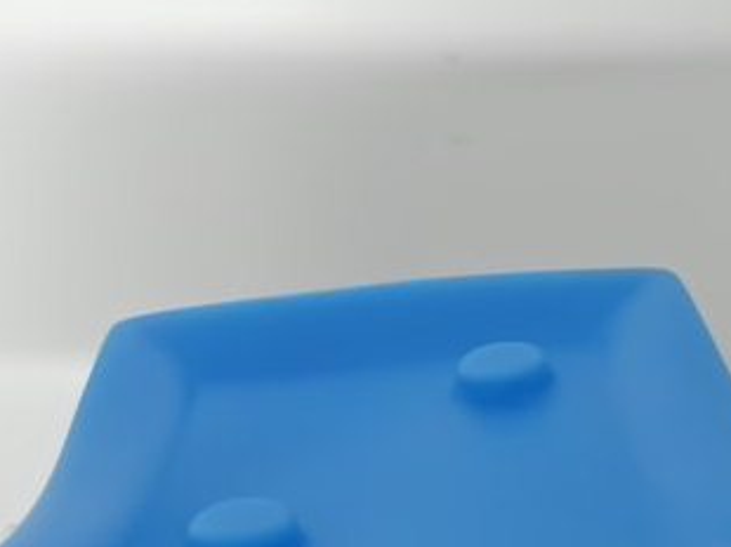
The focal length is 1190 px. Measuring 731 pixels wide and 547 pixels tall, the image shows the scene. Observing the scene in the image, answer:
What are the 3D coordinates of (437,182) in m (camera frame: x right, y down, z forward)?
(0.010, -0.012, 0.161)

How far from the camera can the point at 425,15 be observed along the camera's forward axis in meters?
0.155

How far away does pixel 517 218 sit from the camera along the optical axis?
0.162 m

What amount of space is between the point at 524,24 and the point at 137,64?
5.1cm

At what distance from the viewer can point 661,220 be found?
161 millimetres

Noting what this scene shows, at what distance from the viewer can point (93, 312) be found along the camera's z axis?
17.0 cm

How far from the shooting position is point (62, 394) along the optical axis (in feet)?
0.569

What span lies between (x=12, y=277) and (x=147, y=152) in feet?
0.087

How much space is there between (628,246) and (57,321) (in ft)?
0.263

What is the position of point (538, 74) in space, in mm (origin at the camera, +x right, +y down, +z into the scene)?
(23, -26, 156)

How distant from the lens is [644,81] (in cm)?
15.5

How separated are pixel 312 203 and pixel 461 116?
2.3cm

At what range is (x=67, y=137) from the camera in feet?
0.533

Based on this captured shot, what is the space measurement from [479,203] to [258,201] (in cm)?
3.0

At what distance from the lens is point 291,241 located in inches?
6.49

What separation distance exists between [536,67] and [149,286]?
2.41 inches

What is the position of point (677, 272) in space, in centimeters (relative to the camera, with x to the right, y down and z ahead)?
(4.3, 0.0, 16.3)

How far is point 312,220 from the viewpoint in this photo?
0.164 meters
